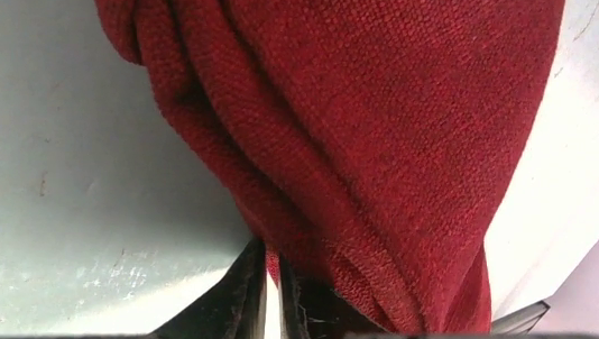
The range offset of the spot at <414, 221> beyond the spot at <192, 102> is 26 millimetres.
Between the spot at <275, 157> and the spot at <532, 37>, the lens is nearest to the spot at <275, 157>.
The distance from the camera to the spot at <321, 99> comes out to 96 millimetres.
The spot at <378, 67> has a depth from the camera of 100 millimetres.
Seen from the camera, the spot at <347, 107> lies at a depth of 99 millimetres.
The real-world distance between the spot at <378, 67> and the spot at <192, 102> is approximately 38 millimetres.
